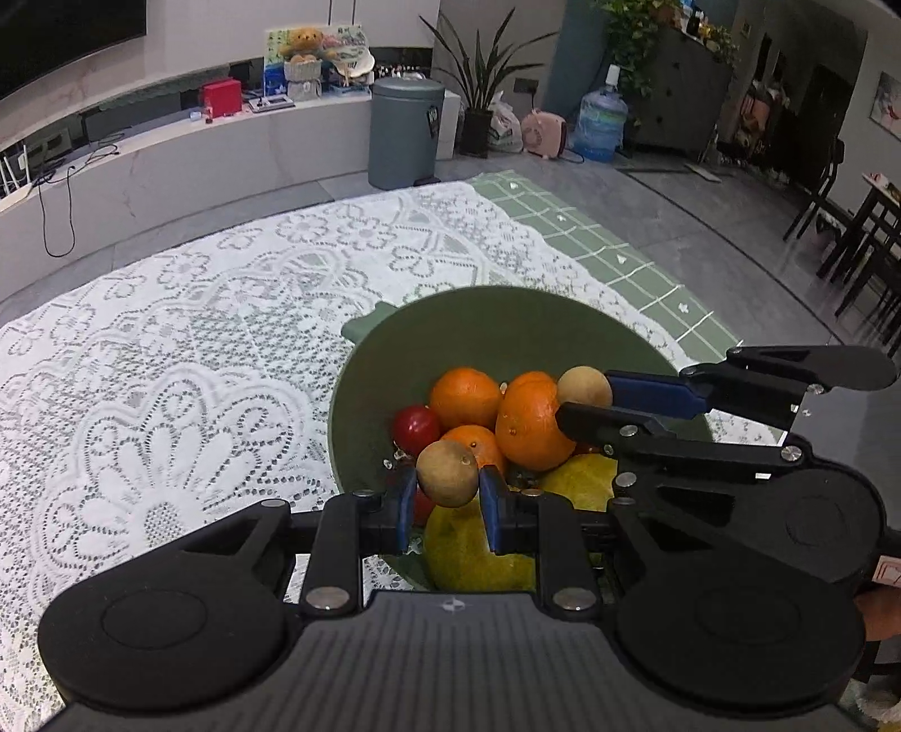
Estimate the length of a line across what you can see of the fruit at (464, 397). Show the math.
Real size ~ 3.3 cm
Endpoints: (463, 367), (466, 424)
Size in pixels = sqrt((466 - 463)**2 + (424 - 367)**2) = 57 px
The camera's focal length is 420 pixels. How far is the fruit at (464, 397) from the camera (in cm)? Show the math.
Depth = focal length * real size / size in pixels = 420 * 3.3 / 57 = 24.3 cm
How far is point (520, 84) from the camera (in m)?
1.84
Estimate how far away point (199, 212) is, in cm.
119.9
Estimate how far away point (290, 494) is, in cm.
23.1
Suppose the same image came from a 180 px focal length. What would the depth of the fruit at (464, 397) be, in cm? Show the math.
Depth = focal length * real size / size in pixels = 180 * 3.3 / 57 = 10.4 cm
